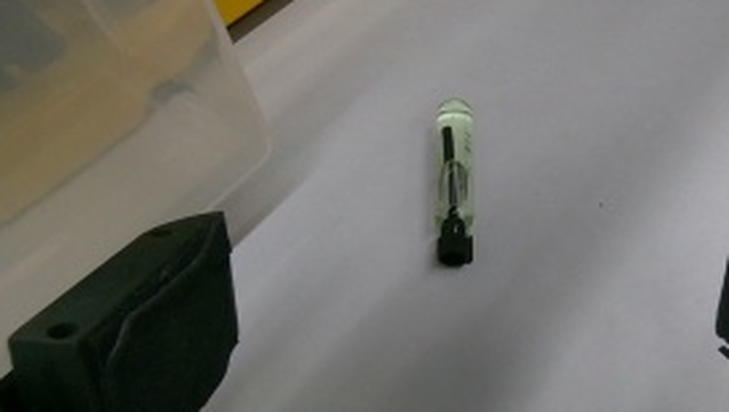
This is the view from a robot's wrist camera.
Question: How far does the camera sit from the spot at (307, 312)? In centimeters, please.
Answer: 14.1 centimeters.

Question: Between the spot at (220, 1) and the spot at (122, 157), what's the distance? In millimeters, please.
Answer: Straight line: 61 millimeters.

